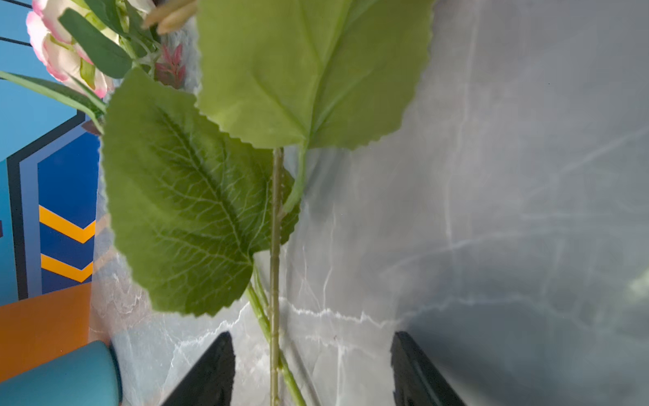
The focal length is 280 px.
Prompt: how far behind pixel (475, 102), depth-wise, is pixel (36, 43)? I need it in cm.
Response: Approximately 11.8 cm.

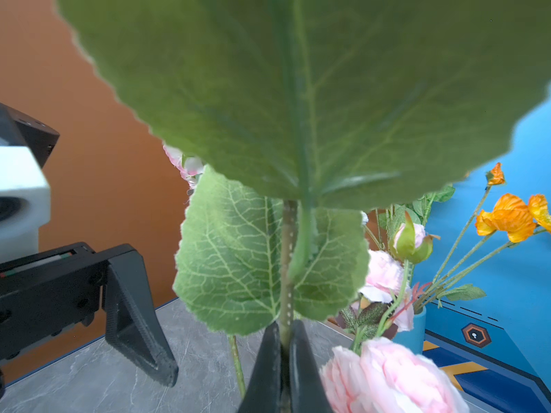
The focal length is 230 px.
Prompt: how far behind pixel (381, 272), depth-wise, is pixel (124, 393)? I need it in cm.
Response: Approximately 27.4 cm.

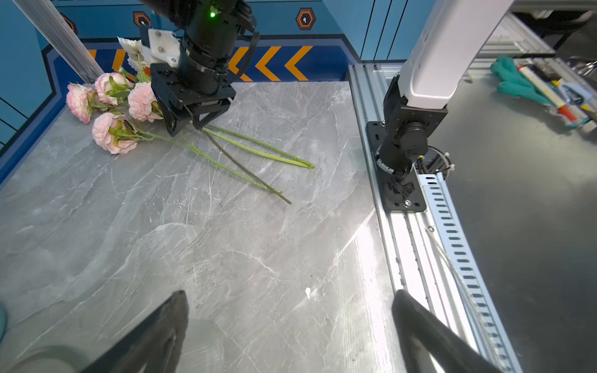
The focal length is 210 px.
Prompt: how far behind pixel (539, 337), depth-wise, is pixel (463, 161)? I need it in cm.
Response: Approximately 14.1 cm.

